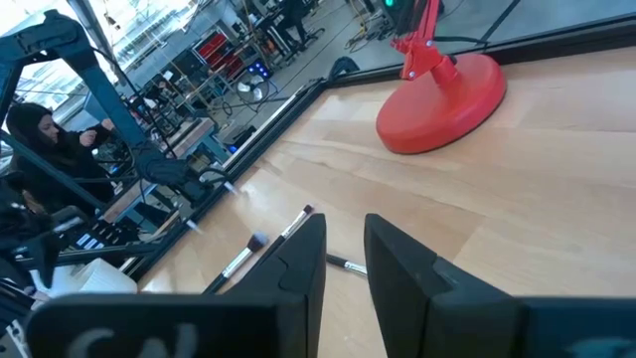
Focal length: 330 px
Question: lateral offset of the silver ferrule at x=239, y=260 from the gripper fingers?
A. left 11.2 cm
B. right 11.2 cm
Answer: A

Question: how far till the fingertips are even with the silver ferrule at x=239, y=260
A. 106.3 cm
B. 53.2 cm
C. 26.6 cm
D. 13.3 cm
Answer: C

